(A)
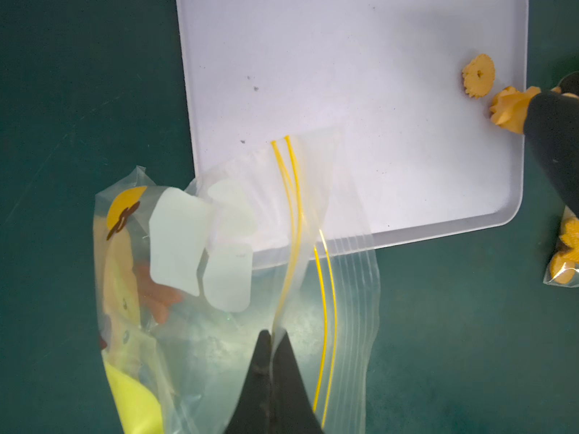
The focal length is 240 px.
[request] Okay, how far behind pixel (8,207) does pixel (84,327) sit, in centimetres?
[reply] About 2.5cm.
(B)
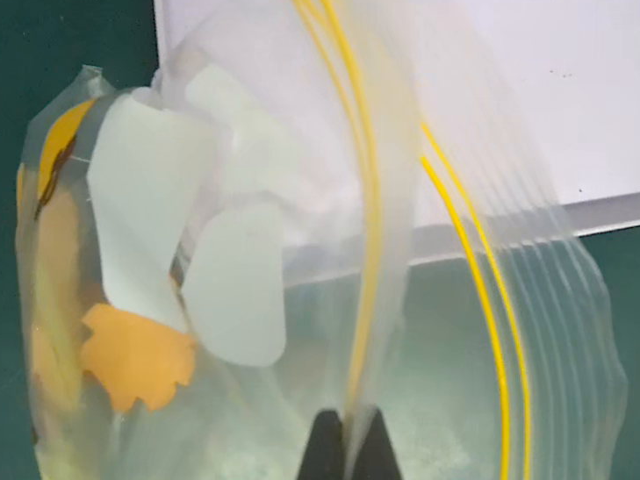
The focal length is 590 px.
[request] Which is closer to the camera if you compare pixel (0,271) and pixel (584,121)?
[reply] Pixel (0,271).
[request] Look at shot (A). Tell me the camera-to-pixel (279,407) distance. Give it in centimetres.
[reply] About 6.4cm.
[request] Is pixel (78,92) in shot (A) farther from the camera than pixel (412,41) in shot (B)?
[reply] No.
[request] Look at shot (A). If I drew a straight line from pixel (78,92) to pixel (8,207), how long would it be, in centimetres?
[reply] About 9.6cm.
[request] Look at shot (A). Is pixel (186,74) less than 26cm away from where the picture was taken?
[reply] Yes.
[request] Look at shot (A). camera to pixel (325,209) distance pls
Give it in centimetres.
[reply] About 24.0cm.
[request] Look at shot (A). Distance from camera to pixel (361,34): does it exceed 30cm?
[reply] No.
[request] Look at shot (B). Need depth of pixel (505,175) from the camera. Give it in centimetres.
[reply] About 27.5cm.
